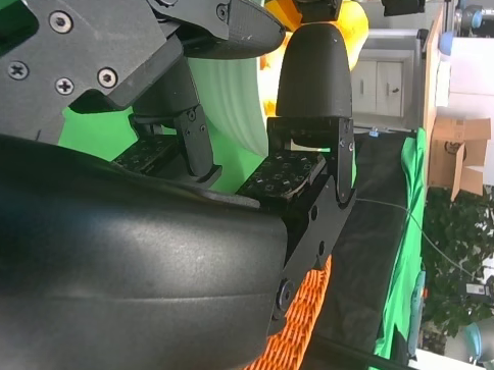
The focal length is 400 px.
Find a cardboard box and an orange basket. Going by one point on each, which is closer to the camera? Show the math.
Cardboard box: at (457, 146), depth ≈ 227.4 cm
Orange basket: at (281, 360), depth ≈ 41.0 cm
Depths: 41.0 < 227.4
Answer: orange basket
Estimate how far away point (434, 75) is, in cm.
206.0
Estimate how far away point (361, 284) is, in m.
0.963
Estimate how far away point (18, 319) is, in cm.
6.1
